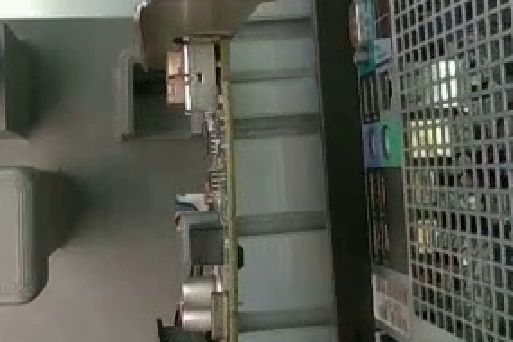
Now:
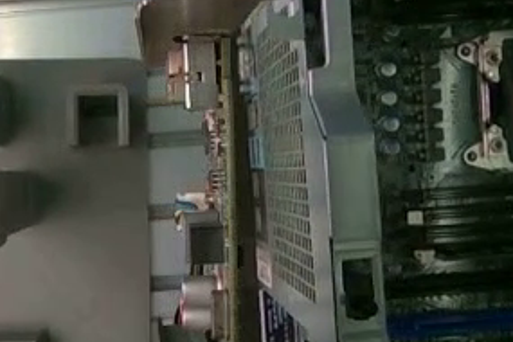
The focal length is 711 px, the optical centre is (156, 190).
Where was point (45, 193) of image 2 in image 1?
[82, 201]
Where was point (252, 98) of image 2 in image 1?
[378, 68]
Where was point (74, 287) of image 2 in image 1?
[121, 328]
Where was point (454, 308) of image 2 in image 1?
out of view
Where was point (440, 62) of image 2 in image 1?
out of view
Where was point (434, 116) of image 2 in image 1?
out of view
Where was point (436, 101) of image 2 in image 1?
out of view
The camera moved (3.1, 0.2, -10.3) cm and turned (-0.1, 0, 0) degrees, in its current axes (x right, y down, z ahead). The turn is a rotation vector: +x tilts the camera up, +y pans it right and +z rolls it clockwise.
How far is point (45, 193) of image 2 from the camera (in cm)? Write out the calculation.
In image 1: (82, 201)
Lens distortion: small
With the camera's turn undone = (82, 201) rotated by (0.1, 0, 0) degrees = (82, 200)
Shift in x = 82 − 45 = 37 px
Pixels from centre = 82 − 156 = -74 px
Depth = (focal length × move right − pixels from centre × move ahead) ÷ shift = (711 × 3.1 − (-74) × (-10.3)) ÷ 37 = (2204.1 − 762.2) ÷ 37 = 1441.9 ÷ 37 = 39.0 cm
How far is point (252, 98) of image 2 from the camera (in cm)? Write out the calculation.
In image 1: (378, 68)
Lens distortion: small
With the camera's turn undone = (378, 68) rotated by (0.1, 0, 0) degrees = (378, 67)
Shift in x = 378 − 252 = 126 px
Pixels from centre = 378 − 156 = 222 px
Depth = (focal length × move right − pixels from centre × move ahead) ÷ shift = (711 × 3.1 − 222 × (-10.3)) ÷ 126 = (2204.1 − (-2286.6)) ÷ 126 = 4490.7 ÷ 126 = 35.6 cm
